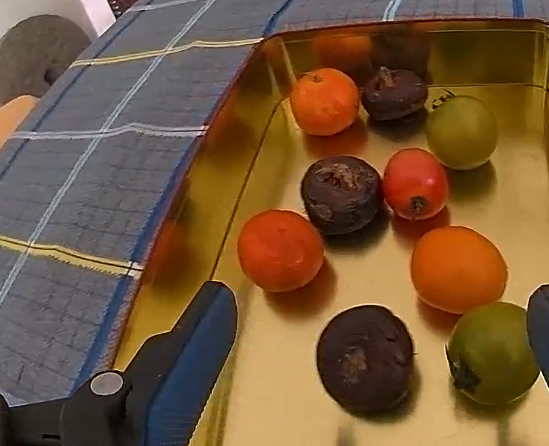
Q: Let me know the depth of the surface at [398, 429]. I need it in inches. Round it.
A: 6 inches
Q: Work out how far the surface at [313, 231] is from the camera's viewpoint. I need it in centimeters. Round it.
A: 20 centimeters
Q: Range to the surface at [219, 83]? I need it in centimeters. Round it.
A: 34 centimeters
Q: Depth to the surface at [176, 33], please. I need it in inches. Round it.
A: 17 inches
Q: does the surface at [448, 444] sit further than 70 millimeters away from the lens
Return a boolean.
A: True
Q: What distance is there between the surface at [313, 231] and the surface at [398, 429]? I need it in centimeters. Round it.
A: 9 centimeters
